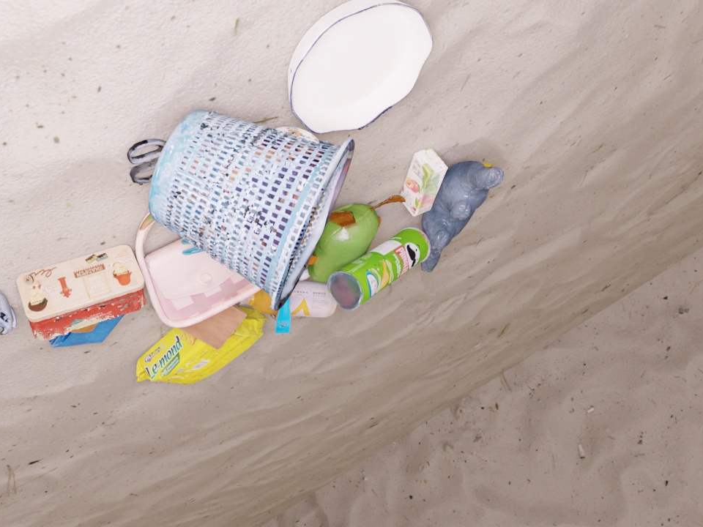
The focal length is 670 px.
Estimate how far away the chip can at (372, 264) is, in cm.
117.4
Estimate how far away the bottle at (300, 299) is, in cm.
127.3
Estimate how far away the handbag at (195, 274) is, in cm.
103.9
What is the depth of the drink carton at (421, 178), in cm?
118.7
